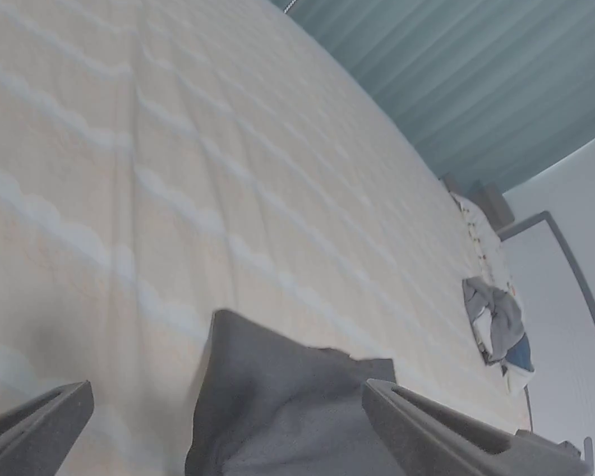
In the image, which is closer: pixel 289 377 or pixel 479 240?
pixel 289 377

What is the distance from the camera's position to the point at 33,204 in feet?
0.376

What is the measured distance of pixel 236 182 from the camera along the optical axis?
25.2 cm

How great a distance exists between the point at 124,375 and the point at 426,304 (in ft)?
1.560

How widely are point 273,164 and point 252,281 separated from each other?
5.82 inches

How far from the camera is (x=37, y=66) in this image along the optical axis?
0.143 m

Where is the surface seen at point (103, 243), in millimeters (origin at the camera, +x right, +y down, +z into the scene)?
(-107, 3, 138)

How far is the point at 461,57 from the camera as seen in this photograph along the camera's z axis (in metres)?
1.262

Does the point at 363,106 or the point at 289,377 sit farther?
the point at 363,106

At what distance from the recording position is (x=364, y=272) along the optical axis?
1.167ft

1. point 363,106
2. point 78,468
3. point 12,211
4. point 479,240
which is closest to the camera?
point 78,468

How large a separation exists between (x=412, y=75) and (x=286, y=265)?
59.28 inches

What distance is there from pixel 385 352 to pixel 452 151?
171.6 centimetres

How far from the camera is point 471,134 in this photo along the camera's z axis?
1576 mm

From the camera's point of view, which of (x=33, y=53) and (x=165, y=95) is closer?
(x=33, y=53)

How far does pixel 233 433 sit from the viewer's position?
0.441 ft

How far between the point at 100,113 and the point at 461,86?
67.48 inches

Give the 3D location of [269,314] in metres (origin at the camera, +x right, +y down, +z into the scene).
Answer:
(-0.020, 0.057, 0.213)

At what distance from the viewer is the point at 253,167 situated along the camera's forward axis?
0.282 metres

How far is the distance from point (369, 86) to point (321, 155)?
1229 millimetres

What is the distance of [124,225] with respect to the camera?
0.500 feet

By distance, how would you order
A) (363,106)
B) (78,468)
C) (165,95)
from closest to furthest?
(78,468) → (165,95) → (363,106)

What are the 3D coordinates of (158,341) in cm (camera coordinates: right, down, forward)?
(-7.3, 5.7, 13.9)
